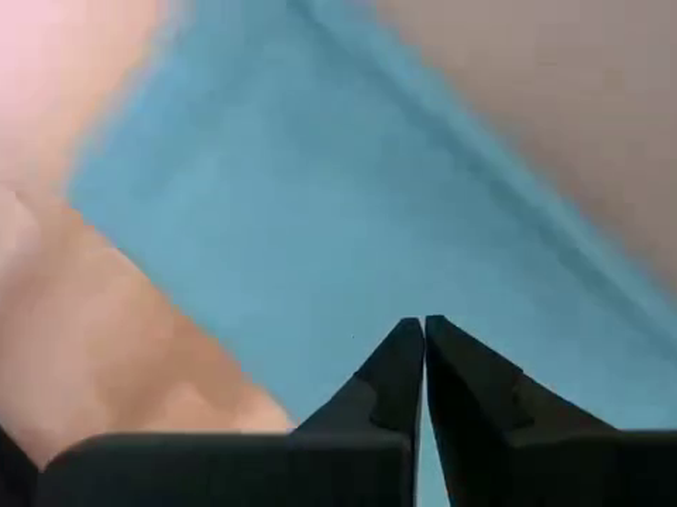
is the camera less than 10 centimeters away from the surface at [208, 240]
No.

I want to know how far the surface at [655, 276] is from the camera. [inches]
4.9 inches.

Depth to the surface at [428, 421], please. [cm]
9.1 centimeters.

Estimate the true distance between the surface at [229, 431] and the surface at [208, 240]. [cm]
7.6 centimeters.

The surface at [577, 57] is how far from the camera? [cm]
12.3 centimeters.

